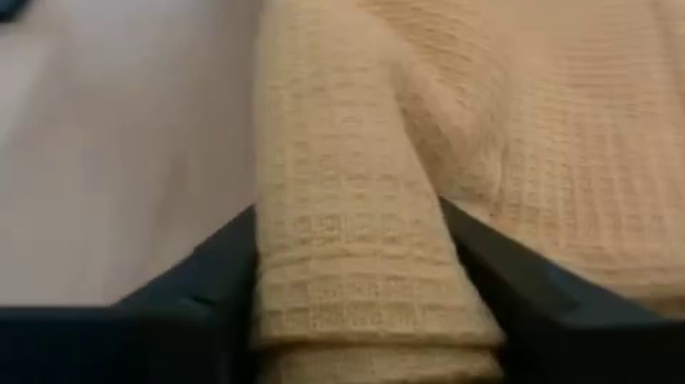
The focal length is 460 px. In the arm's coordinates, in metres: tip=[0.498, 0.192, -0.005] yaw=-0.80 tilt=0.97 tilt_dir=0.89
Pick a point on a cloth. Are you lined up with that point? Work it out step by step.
Cloth: pixel (426, 26)
Spot straight below the gripper: (354, 211)
Offset right in the picture ≈ 0.022 m
Offset up in the picture ≈ 0.037 m
Picture right, in the arm's axes = (cos(yaw), sin(yaw)) = (cos(-0.80), sin(-0.80)) = (0.697, -0.717)
Picture up, in the arm's axes = (-sin(yaw), cos(yaw)) = (0.717, 0.697)
Move = offset right × picture right + offset up × picture up = 0.022 × (0.697, -0.717) + 0.037 × (0.717, 0.697) = (0.042, 0.010) m
New position = tip + move = (0.498, 0.192) + (0.042, 0.010) = (0.540, 0.202) m
Length of the move = √(0.042² + 0.010²) = 0.043 m
Lined up (within 0.02 m)? 0.043 ≥ 0.02, so no
